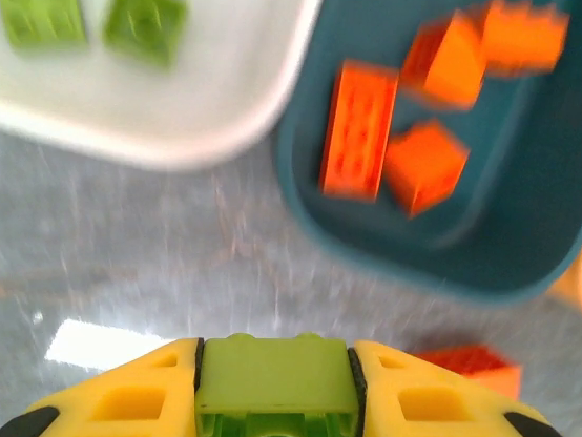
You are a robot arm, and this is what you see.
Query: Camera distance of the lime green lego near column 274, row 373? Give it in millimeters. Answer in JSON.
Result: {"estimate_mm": 79}
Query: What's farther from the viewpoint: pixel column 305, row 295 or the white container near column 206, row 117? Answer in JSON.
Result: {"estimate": "pixel column 305, row 295"}
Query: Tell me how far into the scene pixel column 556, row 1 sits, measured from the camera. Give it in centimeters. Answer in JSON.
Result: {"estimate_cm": 24.9}
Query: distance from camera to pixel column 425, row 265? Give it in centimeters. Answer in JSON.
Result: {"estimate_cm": 22.9}
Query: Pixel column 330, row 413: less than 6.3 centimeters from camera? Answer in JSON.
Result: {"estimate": false}
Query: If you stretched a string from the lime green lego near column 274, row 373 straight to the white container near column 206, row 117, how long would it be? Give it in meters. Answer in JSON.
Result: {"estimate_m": 0.154}
